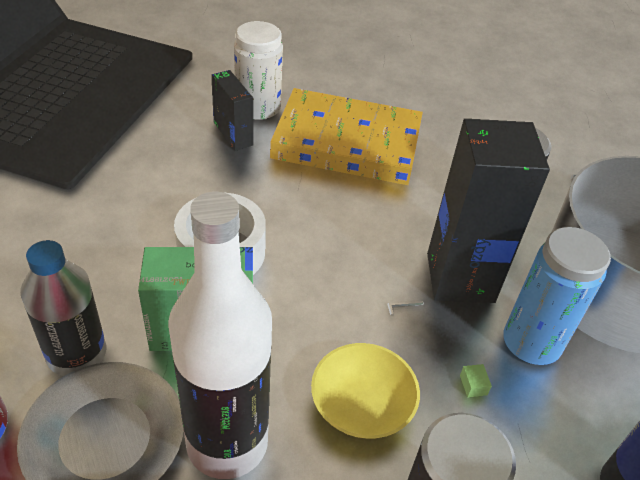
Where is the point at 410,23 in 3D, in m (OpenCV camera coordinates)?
(0.158, -0.378, 1.211)

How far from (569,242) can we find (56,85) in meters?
0.735

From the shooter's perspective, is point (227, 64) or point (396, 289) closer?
point (396, 289)

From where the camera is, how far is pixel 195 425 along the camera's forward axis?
56.3 centimetres

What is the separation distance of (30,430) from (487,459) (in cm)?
40.0

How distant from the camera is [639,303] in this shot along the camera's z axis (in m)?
0.698

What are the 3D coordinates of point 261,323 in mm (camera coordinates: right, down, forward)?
(-42, 60, 498)

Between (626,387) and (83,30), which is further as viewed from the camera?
(83,30)

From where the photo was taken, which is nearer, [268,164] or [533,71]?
[268,164]

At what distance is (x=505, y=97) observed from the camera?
1073 millimetres

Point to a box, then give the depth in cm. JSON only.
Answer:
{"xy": [232, 109], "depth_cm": 89.3}

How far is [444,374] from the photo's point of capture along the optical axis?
0.715m

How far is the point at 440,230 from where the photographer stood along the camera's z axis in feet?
2.513

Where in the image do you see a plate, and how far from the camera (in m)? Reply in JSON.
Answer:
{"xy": [102, 426], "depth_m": 0.644}

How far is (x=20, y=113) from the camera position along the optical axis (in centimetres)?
94.1

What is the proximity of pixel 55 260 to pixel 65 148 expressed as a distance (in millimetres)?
353

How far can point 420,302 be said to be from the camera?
2.538ft

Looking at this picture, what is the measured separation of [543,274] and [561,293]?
2.4cm

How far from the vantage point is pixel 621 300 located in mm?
707
